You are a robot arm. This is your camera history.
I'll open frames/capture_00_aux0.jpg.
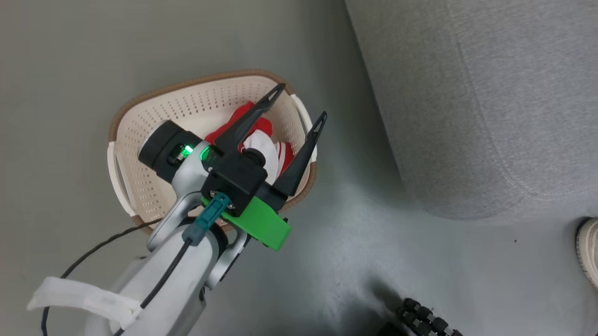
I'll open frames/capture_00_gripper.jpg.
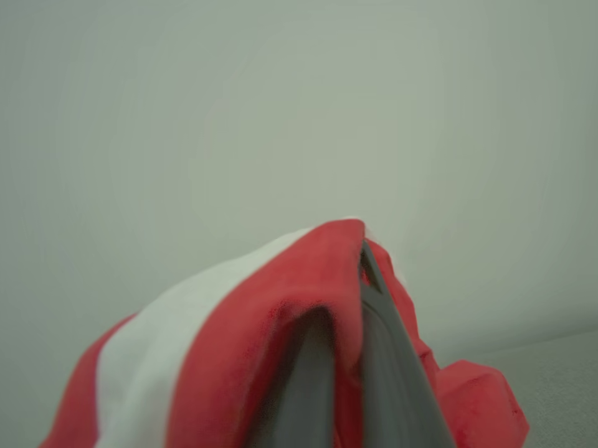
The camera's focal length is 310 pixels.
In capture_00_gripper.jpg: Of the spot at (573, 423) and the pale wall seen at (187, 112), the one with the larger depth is the pale wall seen at (187, 112).
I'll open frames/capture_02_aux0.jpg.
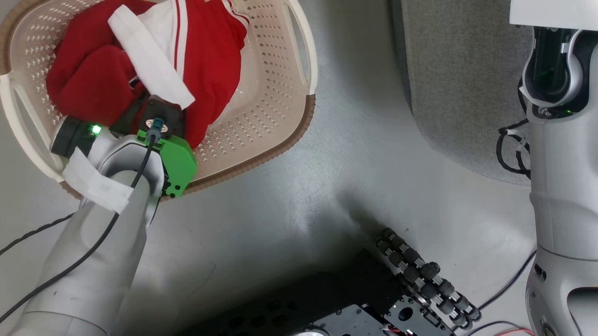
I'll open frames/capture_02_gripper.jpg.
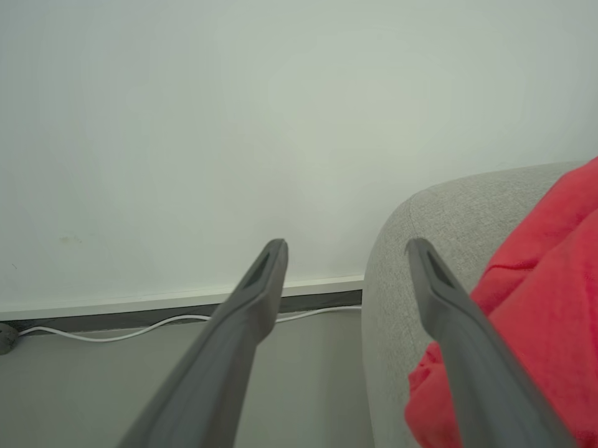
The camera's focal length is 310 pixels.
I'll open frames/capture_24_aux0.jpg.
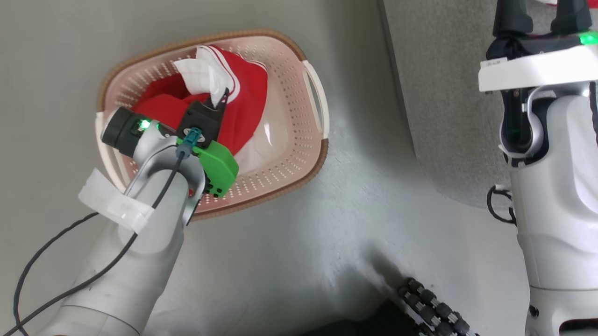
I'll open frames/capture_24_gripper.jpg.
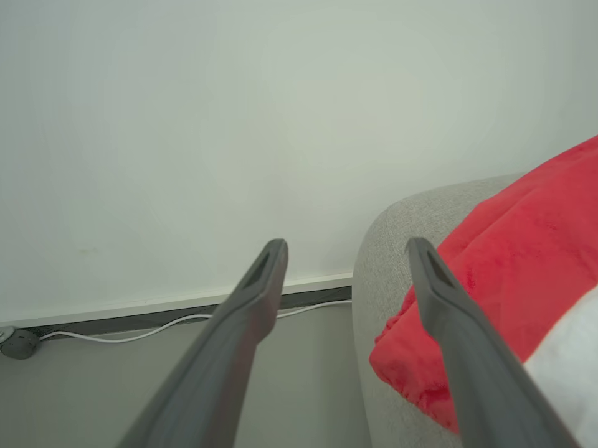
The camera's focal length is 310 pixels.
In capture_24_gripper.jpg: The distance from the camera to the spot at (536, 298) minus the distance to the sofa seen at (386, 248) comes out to -0.158 meters.
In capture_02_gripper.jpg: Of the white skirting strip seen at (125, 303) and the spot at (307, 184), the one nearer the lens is the spot at (307, 184).
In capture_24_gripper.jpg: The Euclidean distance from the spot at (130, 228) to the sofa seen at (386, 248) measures 0.415 meters.
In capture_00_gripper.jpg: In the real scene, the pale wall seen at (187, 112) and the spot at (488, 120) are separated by 0.388 meters, point to point.
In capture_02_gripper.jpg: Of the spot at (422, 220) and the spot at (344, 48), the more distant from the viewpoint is the spot at (344, 48).
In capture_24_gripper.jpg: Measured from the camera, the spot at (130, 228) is 0.507 meters away.
